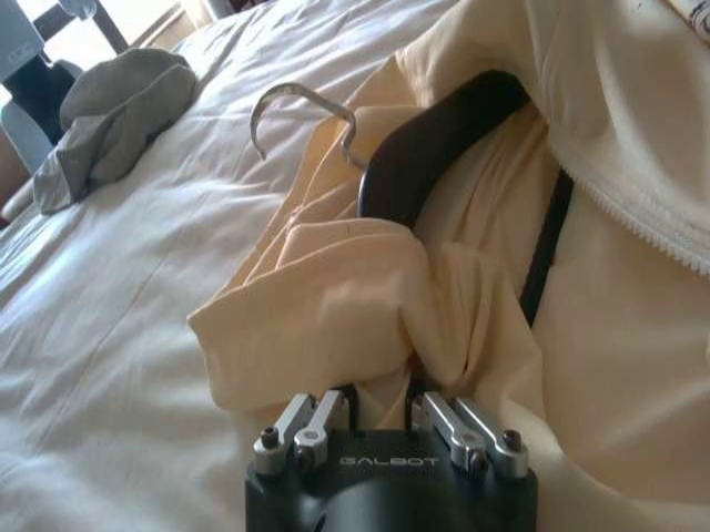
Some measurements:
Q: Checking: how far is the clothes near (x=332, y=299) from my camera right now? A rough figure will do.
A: 7 in
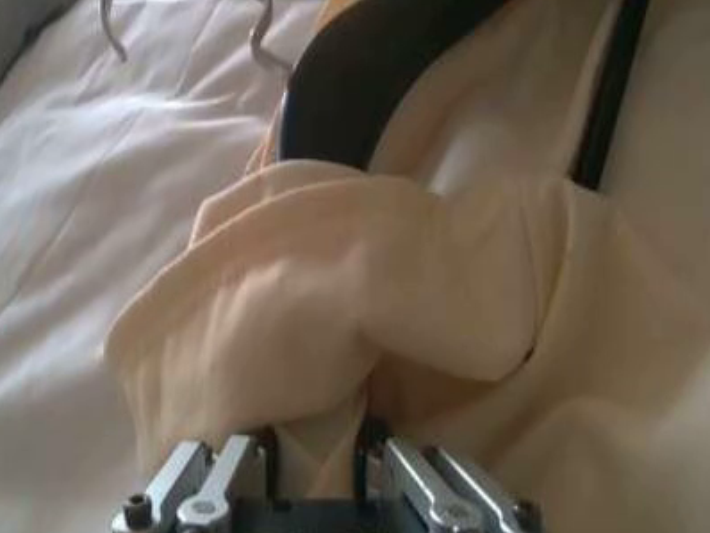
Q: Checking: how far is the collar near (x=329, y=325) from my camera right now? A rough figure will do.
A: 7 in
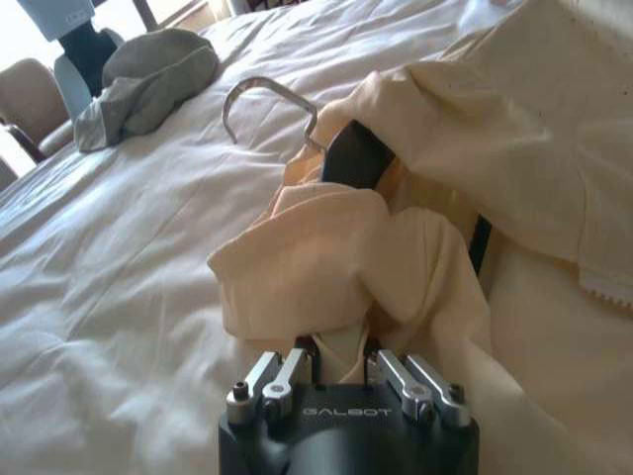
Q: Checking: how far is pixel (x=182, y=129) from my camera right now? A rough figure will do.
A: 26 in
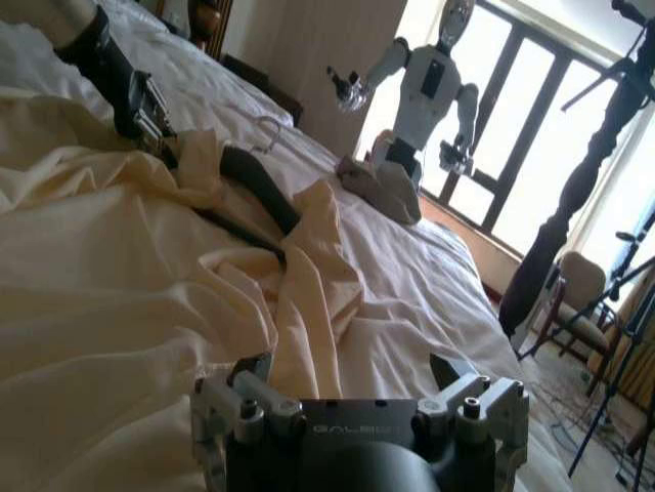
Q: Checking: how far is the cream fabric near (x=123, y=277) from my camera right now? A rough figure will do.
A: 11 in
